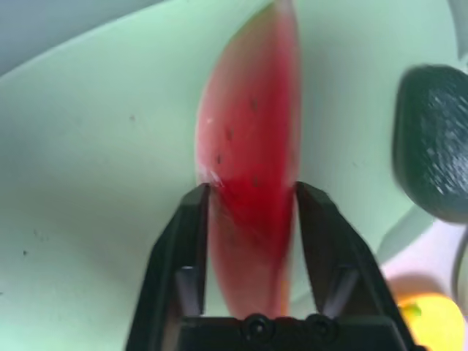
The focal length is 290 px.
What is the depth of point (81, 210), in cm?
12.4
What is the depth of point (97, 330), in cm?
14.2
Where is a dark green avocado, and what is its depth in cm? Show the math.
Location: (431, 127)
Opposite edges: (430, 66), (430, 213)
Size in pixels = 213 - 66 = 147 px
Actual size: about 8.7 cm
Distance = focal length * actual size / size in pixels = 290 * 8.7 / 147 = 17.2 cm
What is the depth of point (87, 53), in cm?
11.1
